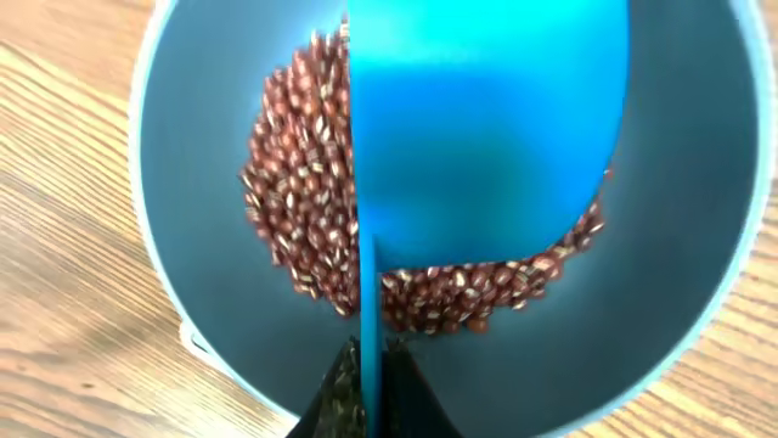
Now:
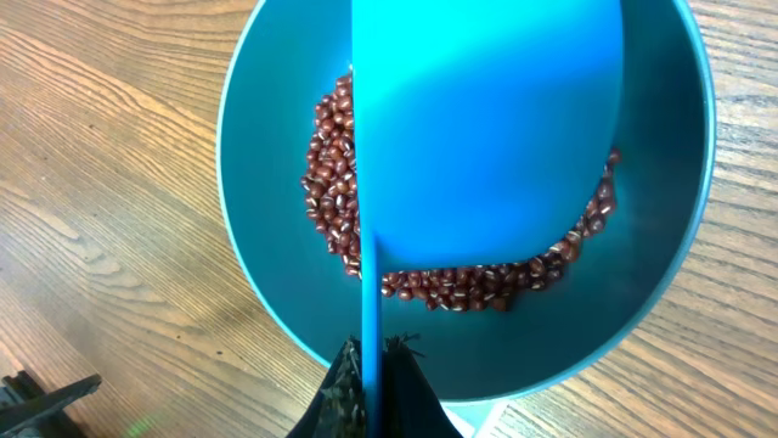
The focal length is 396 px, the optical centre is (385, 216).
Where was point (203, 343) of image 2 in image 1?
[61, 374]
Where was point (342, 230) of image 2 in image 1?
[292, 237]
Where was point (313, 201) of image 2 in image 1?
[254, 199]
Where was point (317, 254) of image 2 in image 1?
[260, 268]
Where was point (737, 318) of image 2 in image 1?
hidden
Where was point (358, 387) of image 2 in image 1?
on the gripper
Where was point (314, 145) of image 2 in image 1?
[260, 131]
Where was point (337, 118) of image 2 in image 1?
[294, 101]
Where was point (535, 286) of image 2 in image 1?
[516, 306]
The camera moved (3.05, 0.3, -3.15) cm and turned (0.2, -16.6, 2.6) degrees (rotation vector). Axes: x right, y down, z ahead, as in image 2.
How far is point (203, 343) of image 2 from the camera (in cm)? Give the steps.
Match in image 1: (61, 374)
Lens distortion: small
Corrected for the turn = (61, 374) rotated by (-0.2, 16.6, -2.6) degrees = (225, 360)
Disparity in x = 225 − 203 = 22 px
Pixels from centre = 225 − 385 = -160 px
Depth = (focal length × move right − pixels from centre × move ahead) ÷ disparity = (396 × 3.05 − (-160) × (-3.15)) ÷ 22 = (1207.8 − 504) ÷ 22 = 703.8 ÷ 22 = 32.0 cm
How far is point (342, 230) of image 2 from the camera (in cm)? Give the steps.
Match in image 1: (292, 237)
Lens distortion: small
Corrected for the turn = (292, 237) rotated by (-0.2, 16.6, -2.6) degrees = (409, 239)
Disparity in x = 409 − 342 = 67 px
Pixels from centre = 409 − 385 = 24 px
Depth = (focal length × move right − pixels from centre × move ahead) ÷ disparity = (396 × 3.05 − 24 × (-3.15)) ÷ 67 = (1207.8 − (-75.6)) ÷ 67 = 1283.4 ÷ 67 = 19.2 cm
